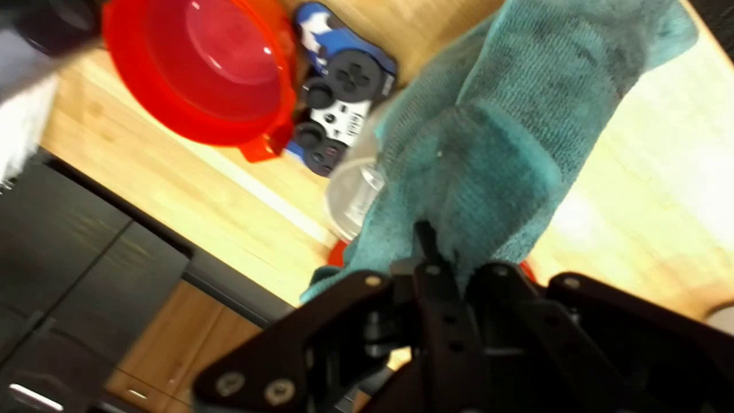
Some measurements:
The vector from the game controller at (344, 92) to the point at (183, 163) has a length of 27.3 cm.
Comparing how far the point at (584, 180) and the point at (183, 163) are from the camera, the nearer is the point at (584, 180).
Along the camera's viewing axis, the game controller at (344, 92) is 32.9 cm out.
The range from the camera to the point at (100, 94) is 46.2 cm.
